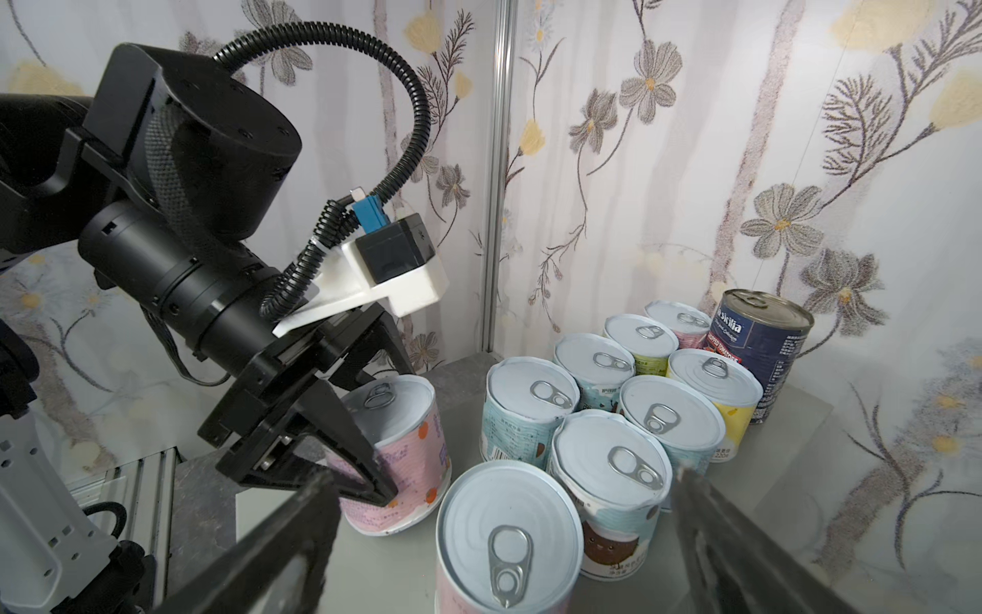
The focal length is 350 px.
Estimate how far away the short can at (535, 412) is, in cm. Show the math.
Physical size ≈ 5.9 cm
Edge pixels: (484, 405), (563, 417)
Size in the image = sqrt((563 - 484)^2 + (417 - 405)^2) = 80 px
Distance from the camera = focal length * physical size / size in the image = 350 * 5.9 / 80 = 25.8 cm
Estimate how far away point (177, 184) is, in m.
0.160
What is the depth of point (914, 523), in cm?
43.1
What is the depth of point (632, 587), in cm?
21.2
